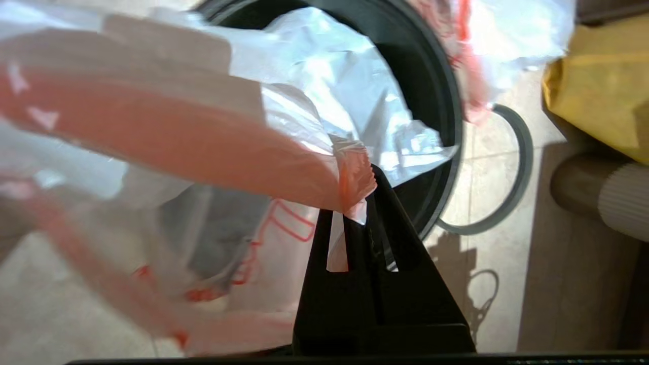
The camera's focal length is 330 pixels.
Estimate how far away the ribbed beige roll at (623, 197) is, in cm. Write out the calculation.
Physical size ≈ 12.5 cm
Edge pixels: (623, 166), (623, 232)
Size in the image = 232 − 166 = 66 px
Depth = focal length × physical size ÷ size in the image = 330 × 12.5 ÷ 66 = 62.5 cm
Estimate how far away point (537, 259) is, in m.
0.751
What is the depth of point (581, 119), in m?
0.587
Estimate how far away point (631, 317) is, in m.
0.928
